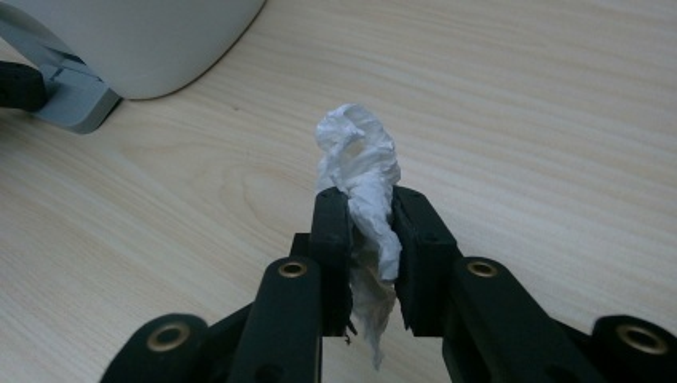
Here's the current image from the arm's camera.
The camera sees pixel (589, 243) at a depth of 6.5 inches.
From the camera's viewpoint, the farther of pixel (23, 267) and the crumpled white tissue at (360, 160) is pixel (23, 267).
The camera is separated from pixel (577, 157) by 7.4 inches.
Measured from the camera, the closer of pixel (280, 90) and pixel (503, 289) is pixel (503, 289).
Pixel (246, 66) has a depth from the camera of 9.7 inches.
